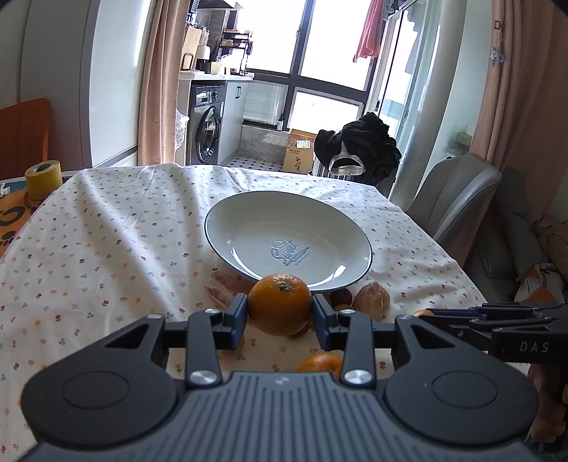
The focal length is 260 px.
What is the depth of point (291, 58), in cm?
235.4
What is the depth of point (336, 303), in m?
0.27
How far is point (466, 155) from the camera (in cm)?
102.1
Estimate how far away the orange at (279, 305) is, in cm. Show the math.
Actual span ≈ 3.3 cm
Edges: (279, 274), (279, 336)
Span in the image = 336 − 274 = 62 px
Distance = focal length × actual span / span in the image = 260 × 3.3 / 62 = 13.8 cm
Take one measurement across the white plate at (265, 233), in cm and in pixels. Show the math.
Actual span ≈ 20.5 cm
Edges: (205, 222), (371, 256)
Span in the image = √((371 − 205)² + (256 − 222)²) = 169 px
